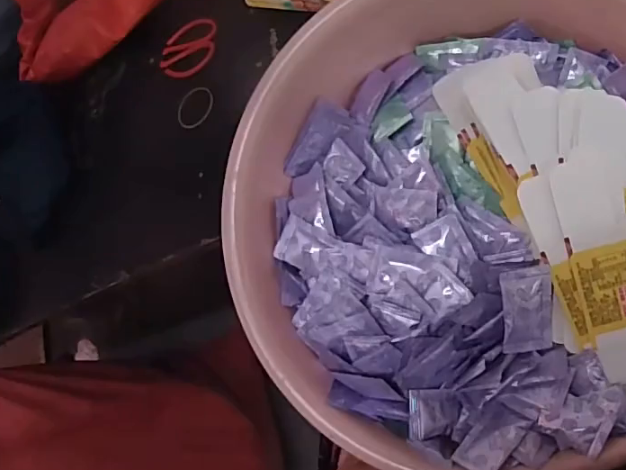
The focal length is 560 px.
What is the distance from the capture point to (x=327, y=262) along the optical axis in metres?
0.377

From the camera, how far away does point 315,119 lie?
15.55 inches

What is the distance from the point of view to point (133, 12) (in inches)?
24.93

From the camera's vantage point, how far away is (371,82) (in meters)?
0.409

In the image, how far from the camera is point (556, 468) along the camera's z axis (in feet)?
0.938

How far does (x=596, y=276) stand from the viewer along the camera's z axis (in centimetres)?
29.2

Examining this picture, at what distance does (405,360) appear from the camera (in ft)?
1.093

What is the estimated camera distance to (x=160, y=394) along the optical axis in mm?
838
